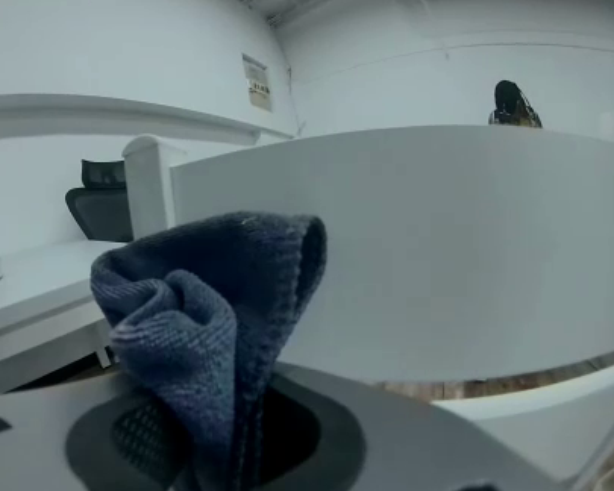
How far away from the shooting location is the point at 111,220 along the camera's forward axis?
0.730 m

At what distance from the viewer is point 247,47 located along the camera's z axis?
1.794 metres

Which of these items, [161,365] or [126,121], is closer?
[161,365]

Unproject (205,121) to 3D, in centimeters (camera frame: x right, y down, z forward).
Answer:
(-72.1, -97.0, 151.9)

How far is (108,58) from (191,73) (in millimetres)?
610

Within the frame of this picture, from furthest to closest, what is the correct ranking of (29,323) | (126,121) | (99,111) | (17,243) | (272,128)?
(272,128) → (126,121) → (99,111) → (17,243) → (29,323)

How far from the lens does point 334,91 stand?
2.360m

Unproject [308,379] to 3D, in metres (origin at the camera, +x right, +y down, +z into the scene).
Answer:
(0.003, 0.042, 0.068)

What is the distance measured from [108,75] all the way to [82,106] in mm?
220

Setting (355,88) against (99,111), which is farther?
(355,88)

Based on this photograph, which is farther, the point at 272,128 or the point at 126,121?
the point at 272,128

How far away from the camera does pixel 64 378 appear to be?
25.13 inches

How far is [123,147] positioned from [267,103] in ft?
5.157

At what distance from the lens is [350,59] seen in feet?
7.201

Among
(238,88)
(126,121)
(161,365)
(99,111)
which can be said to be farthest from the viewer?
(238,88)

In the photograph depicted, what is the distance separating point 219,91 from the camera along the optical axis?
4.847 feet

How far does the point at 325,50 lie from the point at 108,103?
2408 mm

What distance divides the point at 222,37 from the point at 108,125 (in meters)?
1.339

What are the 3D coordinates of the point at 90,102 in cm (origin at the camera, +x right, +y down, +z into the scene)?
(-100.7, -75.8, 69.1)

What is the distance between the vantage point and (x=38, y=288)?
15.2 centimetres

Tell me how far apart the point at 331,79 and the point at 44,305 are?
9.728 feet

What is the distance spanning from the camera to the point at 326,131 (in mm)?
2512

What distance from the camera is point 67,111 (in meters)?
0.637
